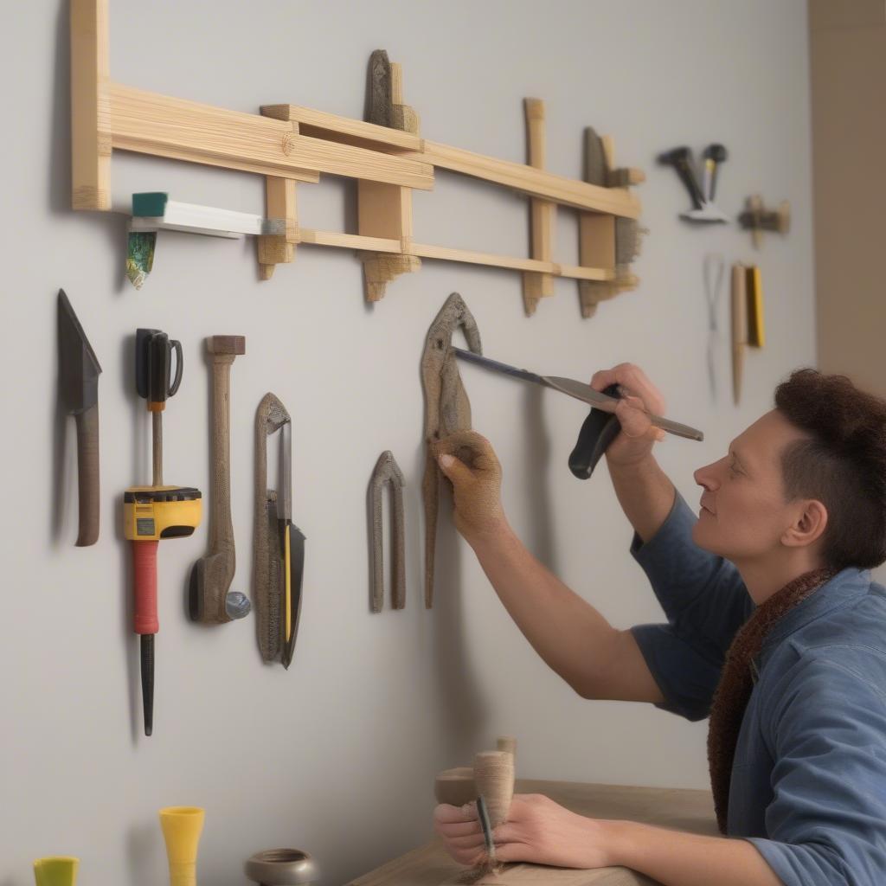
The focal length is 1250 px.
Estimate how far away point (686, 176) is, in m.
2.771
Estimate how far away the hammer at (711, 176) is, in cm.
288.1
